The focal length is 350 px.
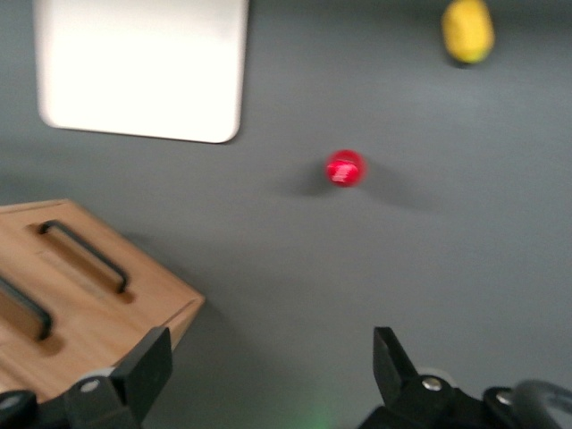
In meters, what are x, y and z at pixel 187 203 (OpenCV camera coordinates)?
(-0.189, -0.022, 0.634)

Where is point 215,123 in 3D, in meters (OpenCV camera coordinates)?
(-0.130, -0.160, 0.603)

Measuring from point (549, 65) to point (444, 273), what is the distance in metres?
0.350

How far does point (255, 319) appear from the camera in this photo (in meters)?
0.647

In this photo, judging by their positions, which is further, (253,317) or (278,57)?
(253,317)

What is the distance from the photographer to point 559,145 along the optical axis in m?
0.517

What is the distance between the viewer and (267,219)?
0.613m

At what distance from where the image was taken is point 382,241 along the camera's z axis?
586 millimetres

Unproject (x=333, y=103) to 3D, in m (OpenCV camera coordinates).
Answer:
(0.072, -0.183, 0.563)

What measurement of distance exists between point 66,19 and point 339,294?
0.696 meters

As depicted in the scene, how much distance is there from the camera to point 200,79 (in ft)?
1.951

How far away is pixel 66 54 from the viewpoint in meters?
0.626

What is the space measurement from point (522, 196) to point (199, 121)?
0.547 m

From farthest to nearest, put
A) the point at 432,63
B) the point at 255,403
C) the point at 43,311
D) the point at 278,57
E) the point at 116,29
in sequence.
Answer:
the point at 255,403, the point at 116,29, the point at 278,57, the point at 432,63, the point at 43,311

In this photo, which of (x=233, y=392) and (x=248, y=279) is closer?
(x=248, y=279)

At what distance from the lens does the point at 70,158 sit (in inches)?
25.87

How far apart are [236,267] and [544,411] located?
22.76 inches

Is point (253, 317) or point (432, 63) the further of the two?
point (253, 317)

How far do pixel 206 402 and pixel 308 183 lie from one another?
48.9 cm

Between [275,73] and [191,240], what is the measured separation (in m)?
0.334

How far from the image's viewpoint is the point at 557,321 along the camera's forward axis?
559 mm

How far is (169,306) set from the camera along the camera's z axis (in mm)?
578

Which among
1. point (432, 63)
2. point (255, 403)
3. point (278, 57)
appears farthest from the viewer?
point (255, 403)
